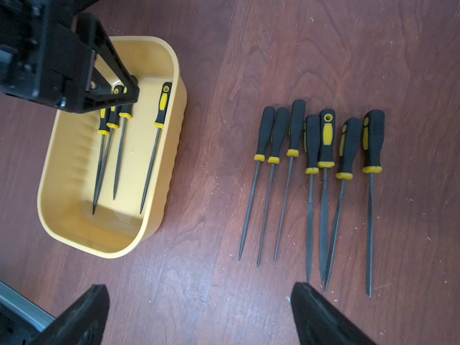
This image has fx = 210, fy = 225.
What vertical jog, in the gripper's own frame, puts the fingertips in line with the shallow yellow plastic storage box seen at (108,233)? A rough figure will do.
down by 0.10 m
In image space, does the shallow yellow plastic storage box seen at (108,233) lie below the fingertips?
no
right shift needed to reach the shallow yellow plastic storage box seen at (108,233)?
no
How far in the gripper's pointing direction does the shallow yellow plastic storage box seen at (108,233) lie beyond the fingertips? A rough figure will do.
0.16 m
